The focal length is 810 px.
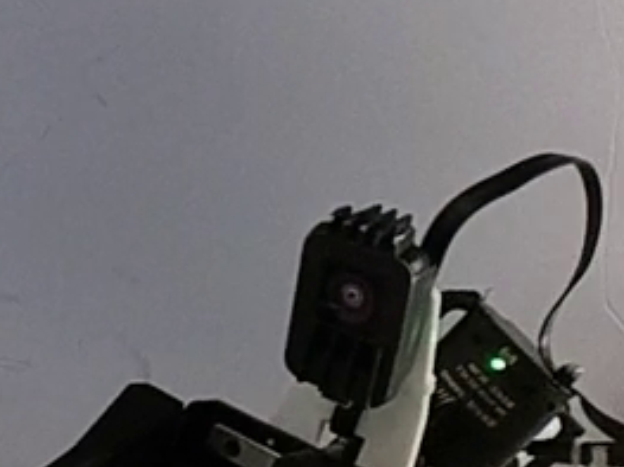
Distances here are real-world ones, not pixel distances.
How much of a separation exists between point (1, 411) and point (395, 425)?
58.3cm

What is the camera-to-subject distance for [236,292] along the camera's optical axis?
724 mm

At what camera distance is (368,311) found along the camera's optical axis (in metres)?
0.230

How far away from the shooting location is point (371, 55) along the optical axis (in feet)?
2.248

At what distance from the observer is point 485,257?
73.0 cm

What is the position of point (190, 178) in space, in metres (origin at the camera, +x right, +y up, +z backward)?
(-0.105, 0.048, -0.698)

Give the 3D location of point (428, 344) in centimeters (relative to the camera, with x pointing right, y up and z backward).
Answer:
(3.6, -3.5, -24.9)

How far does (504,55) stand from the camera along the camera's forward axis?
694 millimetres

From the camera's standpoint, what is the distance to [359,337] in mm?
234

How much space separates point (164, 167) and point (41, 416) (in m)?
0.273

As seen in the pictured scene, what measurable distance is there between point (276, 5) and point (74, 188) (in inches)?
9.43

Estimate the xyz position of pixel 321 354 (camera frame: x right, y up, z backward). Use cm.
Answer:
(0.3, -3.6, -24.2)

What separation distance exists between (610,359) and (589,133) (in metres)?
0.224

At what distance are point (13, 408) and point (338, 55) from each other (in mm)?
450

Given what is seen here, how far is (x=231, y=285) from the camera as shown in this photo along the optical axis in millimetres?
722

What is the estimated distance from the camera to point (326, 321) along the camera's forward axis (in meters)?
0.238

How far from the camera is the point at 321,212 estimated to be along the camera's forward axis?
71.2 centimetres
